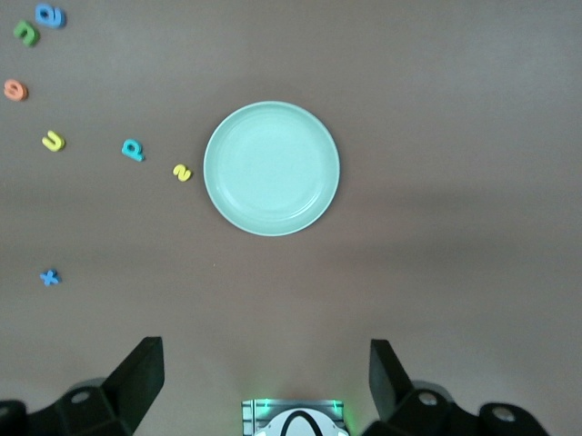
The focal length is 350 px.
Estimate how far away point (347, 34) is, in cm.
48.3
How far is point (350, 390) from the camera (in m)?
0.667
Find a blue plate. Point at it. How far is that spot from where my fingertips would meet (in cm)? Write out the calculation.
Where the fingertips would meet: pixel (270, 347), depth ≈ 16.4 cm
Blue plate: pixel (271, 159), depth ≈ 52.7 cm
Ahead = object depth - fingertip depth = 52.7 - 16.4 = 36.3 cm
Right of the fingertips ≈ -2.2 cm
Down from the fingertips ≈ -15.0 cm
Distance = √(ahead² + right² + down²) = √(36.3² + (-2.2)² + (-15.0)²) = 39.3 cm
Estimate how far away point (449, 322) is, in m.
0.622
